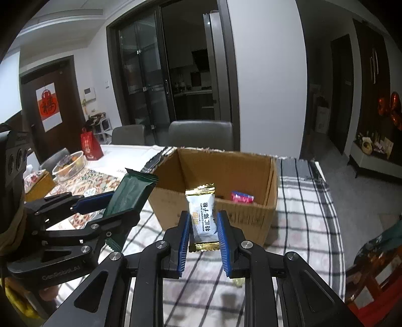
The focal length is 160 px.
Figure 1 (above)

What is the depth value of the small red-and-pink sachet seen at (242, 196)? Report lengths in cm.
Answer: ~36.5 cm.
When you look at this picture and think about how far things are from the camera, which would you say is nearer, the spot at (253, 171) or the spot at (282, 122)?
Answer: The spot at (253, 171).
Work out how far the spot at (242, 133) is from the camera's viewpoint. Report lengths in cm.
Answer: ~136.0 cm.
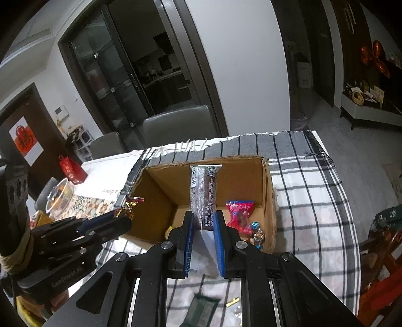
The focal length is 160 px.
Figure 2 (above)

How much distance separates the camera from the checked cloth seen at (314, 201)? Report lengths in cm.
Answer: ~28.4 cm.
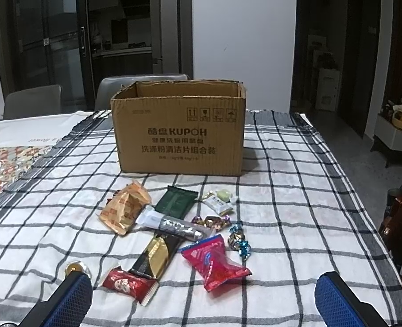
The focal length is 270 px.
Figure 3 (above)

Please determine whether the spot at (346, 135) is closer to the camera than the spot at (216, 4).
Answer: No.
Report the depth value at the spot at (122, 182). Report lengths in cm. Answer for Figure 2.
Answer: ~56.5 cm.
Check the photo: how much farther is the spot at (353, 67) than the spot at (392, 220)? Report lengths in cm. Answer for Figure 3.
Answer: ~236.9 cm.
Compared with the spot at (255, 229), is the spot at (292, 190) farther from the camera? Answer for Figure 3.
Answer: Yes.
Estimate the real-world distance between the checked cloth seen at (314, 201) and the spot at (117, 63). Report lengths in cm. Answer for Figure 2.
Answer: ~180.3 cm.
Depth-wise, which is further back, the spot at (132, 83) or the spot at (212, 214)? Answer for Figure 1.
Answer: The spot at (132, 83).
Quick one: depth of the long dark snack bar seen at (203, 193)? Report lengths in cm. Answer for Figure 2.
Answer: ~13.1 cm.
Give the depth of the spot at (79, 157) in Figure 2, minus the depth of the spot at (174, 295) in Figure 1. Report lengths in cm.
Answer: 154.7 cm.
